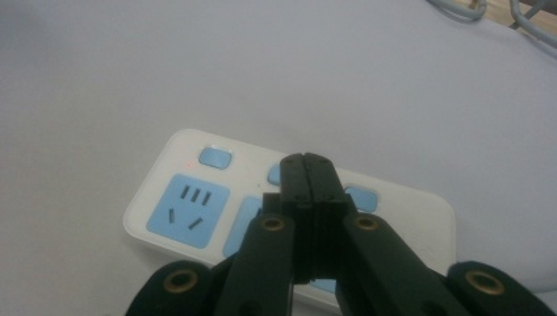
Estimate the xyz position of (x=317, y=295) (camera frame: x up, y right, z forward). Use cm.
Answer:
(-6.2, 1.8, 12.8)

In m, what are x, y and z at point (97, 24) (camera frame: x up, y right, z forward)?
(0.129, -0.174, 0.273)

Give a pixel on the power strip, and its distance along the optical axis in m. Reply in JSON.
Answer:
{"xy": [197, 198], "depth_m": 0.153}

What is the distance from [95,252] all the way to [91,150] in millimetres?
75

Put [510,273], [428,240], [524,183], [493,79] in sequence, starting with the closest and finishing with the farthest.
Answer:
[428,240] → [510,273] → [524,183] → [493,79]

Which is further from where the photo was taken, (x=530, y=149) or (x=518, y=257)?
(x=530, y=149)

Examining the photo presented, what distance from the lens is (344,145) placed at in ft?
0.69

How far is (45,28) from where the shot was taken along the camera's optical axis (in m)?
0.27

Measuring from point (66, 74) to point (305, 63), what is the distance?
0.20 metres

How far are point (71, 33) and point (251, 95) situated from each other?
188 mm

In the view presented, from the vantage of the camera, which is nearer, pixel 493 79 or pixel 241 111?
pixel 241 111

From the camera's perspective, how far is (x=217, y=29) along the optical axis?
10.75 inches

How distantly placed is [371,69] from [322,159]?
0.17 m

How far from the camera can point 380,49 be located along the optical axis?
0.865ft

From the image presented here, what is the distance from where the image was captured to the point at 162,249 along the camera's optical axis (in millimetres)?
147

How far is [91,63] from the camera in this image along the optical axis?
9.69 inches

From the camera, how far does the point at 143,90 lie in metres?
0.23

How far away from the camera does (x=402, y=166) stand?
0.20m
